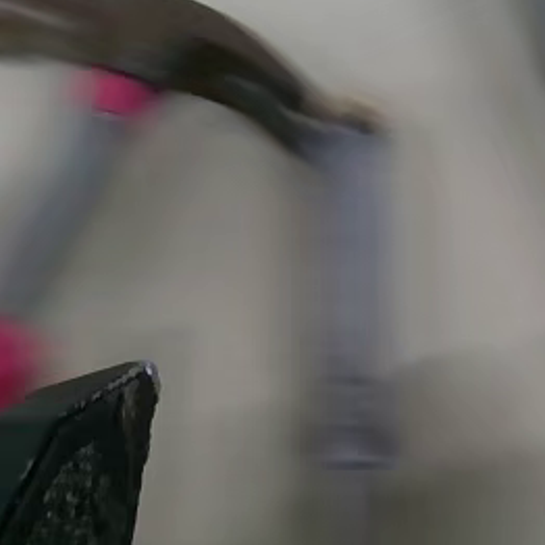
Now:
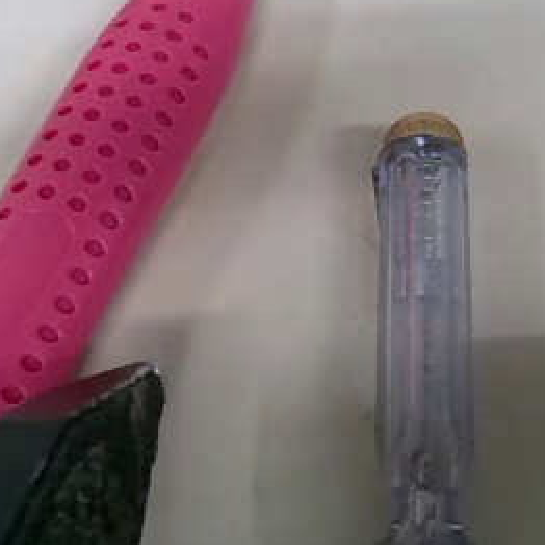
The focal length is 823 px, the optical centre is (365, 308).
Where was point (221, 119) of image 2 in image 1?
hidden
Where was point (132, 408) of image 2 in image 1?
on the gripper
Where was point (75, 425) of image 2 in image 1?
on the gripper
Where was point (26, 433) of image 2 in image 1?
on the gripper
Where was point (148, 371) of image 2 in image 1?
on the gripper
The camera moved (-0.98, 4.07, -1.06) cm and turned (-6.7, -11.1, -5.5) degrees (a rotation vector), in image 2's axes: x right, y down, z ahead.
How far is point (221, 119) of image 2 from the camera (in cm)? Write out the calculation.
Same point in image 1: hidden, so can't triangulate
Depth by eye: about 13.1 cm
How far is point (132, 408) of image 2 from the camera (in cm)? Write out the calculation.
Same point in image 1: it moves with the camera, so can't triangulate
Depth by eye: about 9.0 cm
